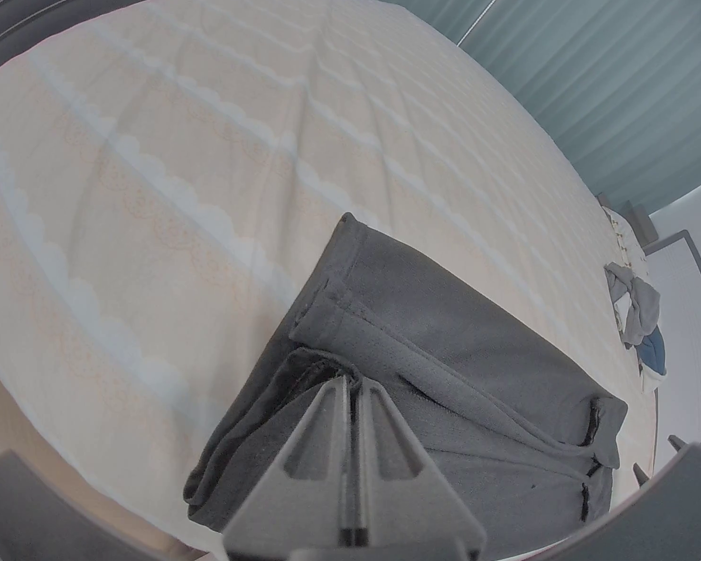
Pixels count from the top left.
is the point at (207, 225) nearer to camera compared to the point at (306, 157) yes
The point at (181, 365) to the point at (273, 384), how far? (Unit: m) Taking depth into account, the point at (181, 365) and the point at (273, 384) are 0.044 m apart.
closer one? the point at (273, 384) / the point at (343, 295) In this photo, of the point at (273, 384) and the point at (343, 295), the one closer to the camera is the point at (273, 384).
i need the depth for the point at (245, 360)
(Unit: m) From the viewpoint of this photo, the point at (245, 360) is 0.110 m away.
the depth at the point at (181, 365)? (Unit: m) The distance from the camera to the point at (181, 365) is 0.097 m.
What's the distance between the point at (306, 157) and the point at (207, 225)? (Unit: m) Measured in 3D, the distance from the point at (306, 157) to the point at (207, 225) is 0.087 m.
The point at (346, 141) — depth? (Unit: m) The picture puts the point at (346, 141) at a depth of 0.186 m.
